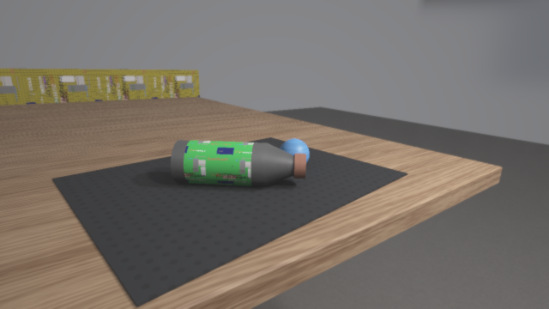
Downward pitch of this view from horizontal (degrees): 16°
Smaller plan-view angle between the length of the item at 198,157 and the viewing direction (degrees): 87°
